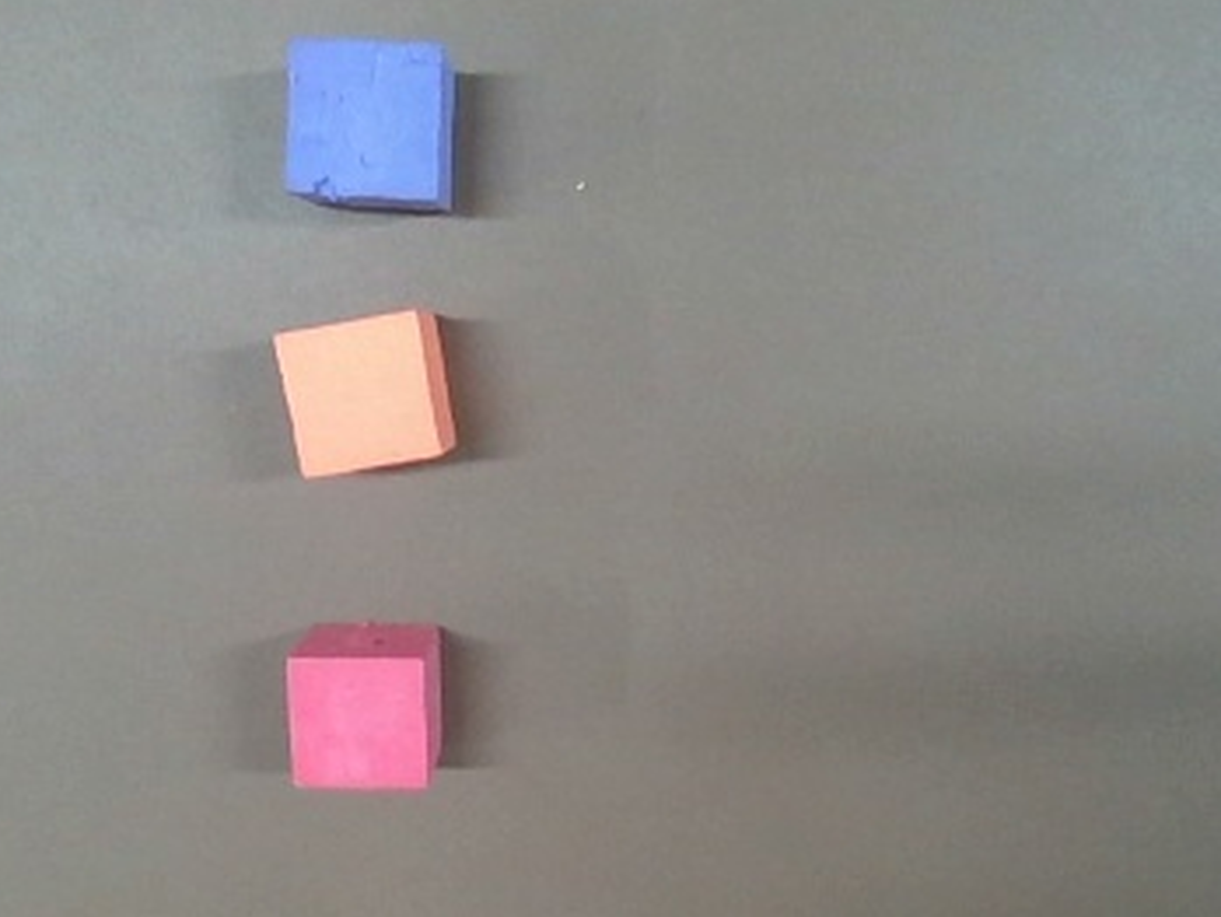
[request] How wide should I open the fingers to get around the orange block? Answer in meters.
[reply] Looks like 0.065 meters.
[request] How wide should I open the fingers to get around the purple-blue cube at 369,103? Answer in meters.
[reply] Looks like 0.065 meters.
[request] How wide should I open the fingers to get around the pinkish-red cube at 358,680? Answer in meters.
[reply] Looks like 0.065 meters.
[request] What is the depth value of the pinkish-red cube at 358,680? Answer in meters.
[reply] Somewhere near 0.583 meters.
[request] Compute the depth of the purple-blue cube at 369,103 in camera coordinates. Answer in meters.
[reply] Around 0.531 meters.
